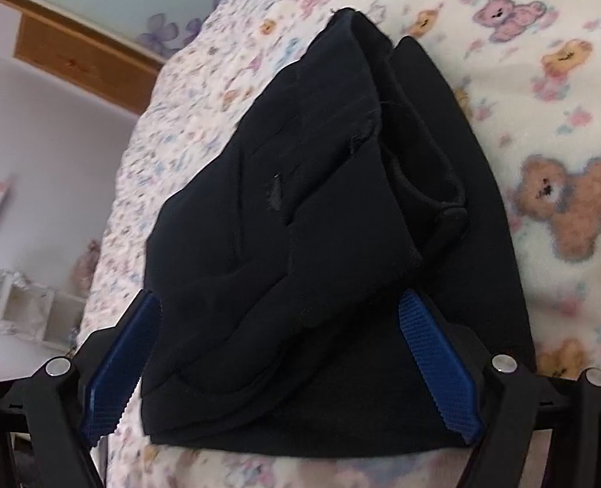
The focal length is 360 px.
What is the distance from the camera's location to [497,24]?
5.26 inches

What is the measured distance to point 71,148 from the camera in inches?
102.30

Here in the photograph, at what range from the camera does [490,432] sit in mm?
57

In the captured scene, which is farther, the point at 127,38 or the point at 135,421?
the point at 127,38

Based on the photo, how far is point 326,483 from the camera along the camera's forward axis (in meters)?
0.137

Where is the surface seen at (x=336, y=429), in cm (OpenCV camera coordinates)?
(1.6, 8.1, 14.1)

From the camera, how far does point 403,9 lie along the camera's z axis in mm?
199

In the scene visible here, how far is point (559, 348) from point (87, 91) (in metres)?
3.868

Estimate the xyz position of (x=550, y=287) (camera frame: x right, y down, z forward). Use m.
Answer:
(0.083, 0.017, 0.098)

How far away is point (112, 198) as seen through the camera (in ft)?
8.929

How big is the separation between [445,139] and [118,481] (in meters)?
0.524

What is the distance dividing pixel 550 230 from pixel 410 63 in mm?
109

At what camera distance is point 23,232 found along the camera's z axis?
2046mm

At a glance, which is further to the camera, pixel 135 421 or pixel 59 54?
pixel 59 54

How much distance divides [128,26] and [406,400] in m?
2.623

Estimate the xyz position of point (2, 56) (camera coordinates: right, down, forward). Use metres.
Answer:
(-2.978, -1.750, 2.271)

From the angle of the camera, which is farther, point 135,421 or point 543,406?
point 135,421

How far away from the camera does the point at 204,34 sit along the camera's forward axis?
94.7 cm

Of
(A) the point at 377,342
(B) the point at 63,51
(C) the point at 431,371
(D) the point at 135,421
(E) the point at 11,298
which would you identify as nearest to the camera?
(C) the point at 431,371

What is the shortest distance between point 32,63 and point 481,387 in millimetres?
3974

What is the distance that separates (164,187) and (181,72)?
20.78 inches

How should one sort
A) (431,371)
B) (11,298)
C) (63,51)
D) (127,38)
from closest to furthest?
(431,371) < (11,298) < (127,38) < (63,51)

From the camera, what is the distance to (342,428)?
13.9cm
